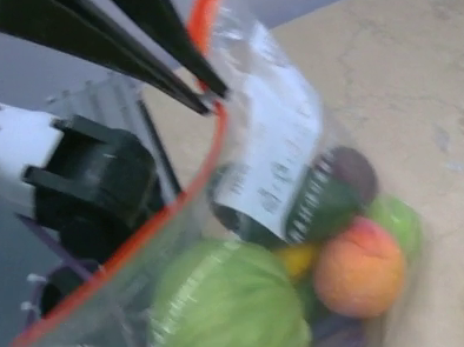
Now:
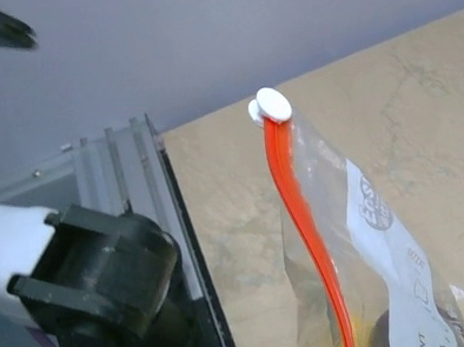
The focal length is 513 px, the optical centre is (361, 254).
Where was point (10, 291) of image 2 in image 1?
[24, 179]
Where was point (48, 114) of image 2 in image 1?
[33, 66]
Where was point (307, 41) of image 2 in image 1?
[271, 0]
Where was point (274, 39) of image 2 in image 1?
out of view
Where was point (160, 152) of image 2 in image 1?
[138, 102]
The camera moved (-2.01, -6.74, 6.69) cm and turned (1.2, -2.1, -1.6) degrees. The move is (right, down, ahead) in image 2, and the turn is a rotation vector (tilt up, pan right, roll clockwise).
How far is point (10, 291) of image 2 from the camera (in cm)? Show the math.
Same point in image 1: (24, 179)
Lens distortion: too large to triangulate
Depth ≈ 28.2 cm
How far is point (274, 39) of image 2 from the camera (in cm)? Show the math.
Same point in image 1: out of view, so can't triangulate
Depth ≈ 58.5 cm
